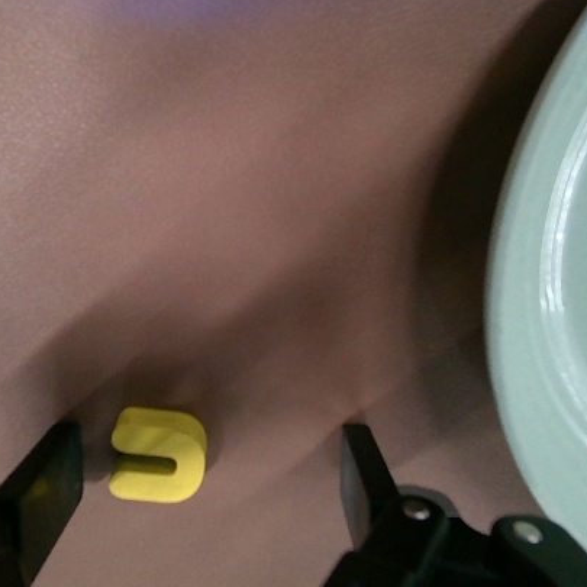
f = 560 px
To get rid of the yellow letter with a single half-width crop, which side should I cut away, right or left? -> left
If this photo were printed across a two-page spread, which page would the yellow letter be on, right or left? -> left
